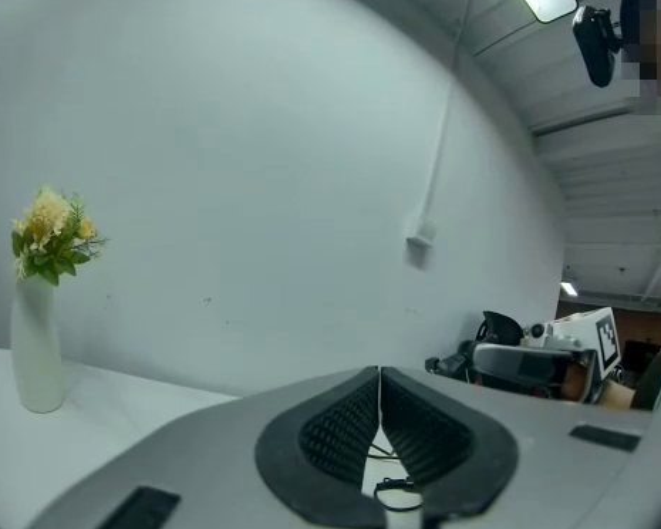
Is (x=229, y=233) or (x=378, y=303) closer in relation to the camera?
(x=229, y=233)

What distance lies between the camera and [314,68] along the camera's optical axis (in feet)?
1.766

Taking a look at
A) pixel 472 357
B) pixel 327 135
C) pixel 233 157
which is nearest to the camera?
pixel 472 357

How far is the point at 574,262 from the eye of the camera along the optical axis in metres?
2.332

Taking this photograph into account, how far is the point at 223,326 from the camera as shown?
0.503 m

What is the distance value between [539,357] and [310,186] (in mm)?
575

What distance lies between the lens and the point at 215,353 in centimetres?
49.4

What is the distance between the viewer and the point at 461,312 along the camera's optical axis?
2.546 ft

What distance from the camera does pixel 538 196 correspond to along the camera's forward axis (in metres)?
1.066

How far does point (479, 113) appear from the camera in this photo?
80.3 cm

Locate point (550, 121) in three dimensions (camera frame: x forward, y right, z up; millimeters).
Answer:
(861, 1536, 1080)

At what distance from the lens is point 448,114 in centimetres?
72.2

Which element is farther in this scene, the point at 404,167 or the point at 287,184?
the point at 404,167

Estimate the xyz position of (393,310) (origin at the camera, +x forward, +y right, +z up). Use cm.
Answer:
(65.8, 19.7, -15.0)

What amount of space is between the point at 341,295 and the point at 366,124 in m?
0.536

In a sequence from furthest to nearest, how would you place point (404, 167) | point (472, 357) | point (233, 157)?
point (404, 167) → point (233, 157) → point (472, 357)

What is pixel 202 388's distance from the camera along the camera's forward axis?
18.70 inches

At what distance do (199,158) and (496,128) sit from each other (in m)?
1.406

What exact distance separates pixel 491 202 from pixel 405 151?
1.836ft

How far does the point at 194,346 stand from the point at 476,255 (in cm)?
105.0

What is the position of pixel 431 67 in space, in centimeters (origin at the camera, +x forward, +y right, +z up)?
(68.6, 40.4, 90.1)

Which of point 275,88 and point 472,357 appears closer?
point 472,357

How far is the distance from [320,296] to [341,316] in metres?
0.087
